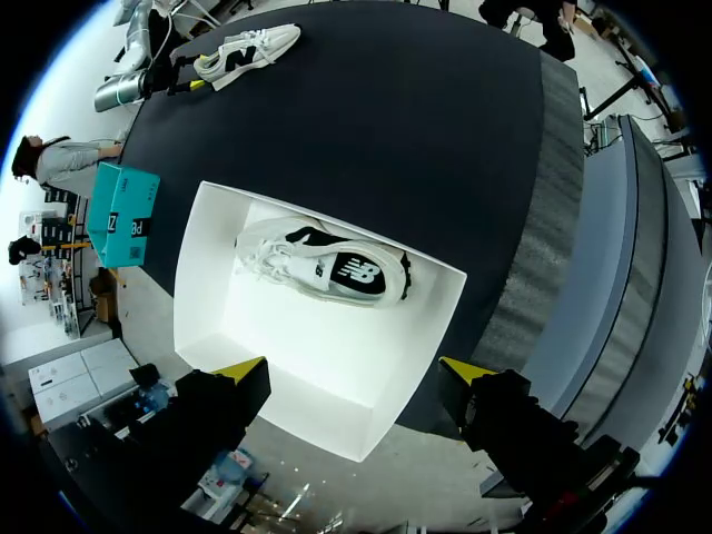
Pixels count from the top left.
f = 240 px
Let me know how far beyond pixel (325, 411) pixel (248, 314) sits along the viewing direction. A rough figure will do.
72 millimeters
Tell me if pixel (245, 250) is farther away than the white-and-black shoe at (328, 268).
yep
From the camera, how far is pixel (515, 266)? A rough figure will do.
329 millimeters
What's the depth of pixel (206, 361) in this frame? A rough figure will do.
346 millimeters
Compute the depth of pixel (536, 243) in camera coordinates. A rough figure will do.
316 millimeters
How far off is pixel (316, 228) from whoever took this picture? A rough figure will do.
362 millimeters
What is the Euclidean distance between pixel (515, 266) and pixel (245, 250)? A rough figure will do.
450 millimeters
